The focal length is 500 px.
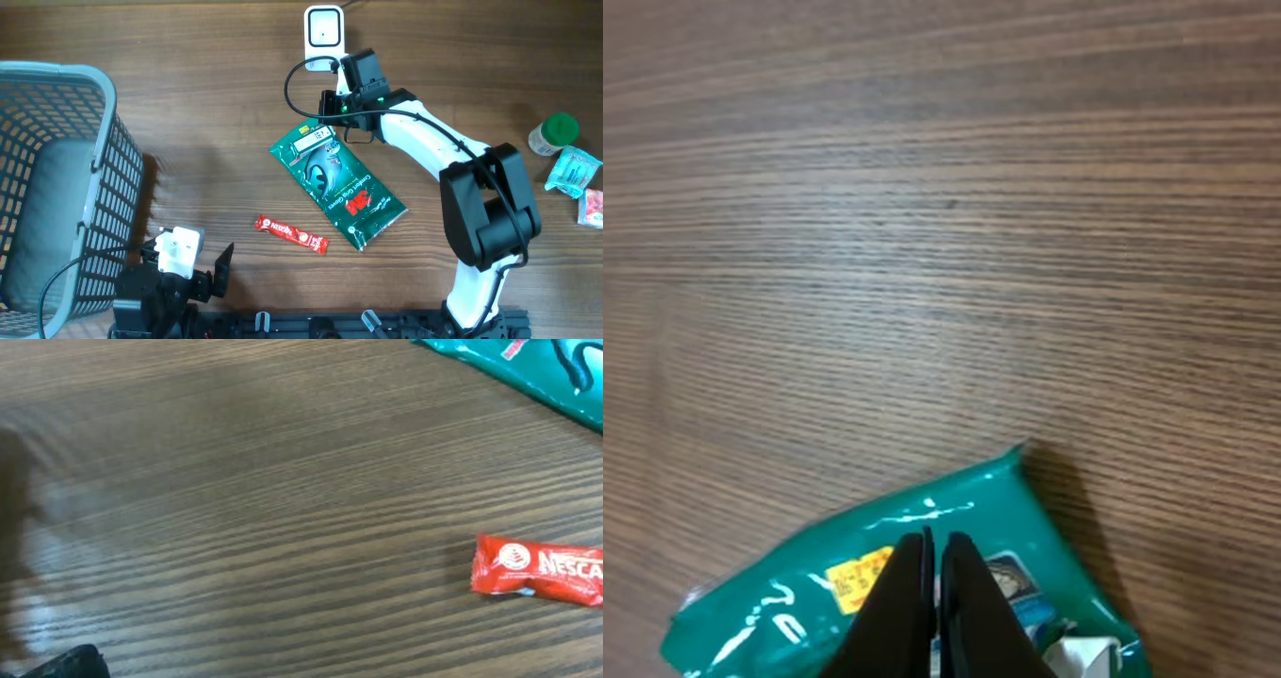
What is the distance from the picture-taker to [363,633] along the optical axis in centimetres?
23.8

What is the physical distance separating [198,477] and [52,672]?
0.207 meters

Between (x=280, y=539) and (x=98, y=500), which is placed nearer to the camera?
(x=280, y=539)

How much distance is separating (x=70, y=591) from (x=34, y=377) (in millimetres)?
154

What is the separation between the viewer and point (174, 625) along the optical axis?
250mm

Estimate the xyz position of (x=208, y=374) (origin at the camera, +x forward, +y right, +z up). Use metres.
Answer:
(0.325, -0.058, 0.085)

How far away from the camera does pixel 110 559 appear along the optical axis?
26.9cm

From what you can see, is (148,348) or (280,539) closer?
(280,539)

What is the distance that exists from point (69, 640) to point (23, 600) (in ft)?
0.111

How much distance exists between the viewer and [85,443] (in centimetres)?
30.6

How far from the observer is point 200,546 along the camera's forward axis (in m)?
0.268

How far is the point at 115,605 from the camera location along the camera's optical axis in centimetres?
25.7

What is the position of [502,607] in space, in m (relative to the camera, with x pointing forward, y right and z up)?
(0.236, 0.100, -0.049)

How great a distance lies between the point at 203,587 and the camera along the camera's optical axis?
257 millimetres

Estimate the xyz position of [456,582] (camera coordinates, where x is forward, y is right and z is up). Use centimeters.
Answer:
(24.5, 7.8, -3.8)

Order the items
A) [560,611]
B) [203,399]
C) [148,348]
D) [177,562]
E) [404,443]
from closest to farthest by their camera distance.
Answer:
[560,611]
[177,562]
[404,443]
[203,399]
[148,348]

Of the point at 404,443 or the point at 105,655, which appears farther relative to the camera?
the point at 404,443

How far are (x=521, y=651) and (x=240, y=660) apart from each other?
0.133m

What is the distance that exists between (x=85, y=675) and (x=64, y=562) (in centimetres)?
19.7

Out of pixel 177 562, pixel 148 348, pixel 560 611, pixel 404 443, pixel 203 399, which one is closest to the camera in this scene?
pixel 560 611

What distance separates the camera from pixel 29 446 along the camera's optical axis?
30.9 cm

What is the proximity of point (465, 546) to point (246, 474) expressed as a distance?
0.127 meters

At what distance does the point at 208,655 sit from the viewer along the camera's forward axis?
0.792 feet
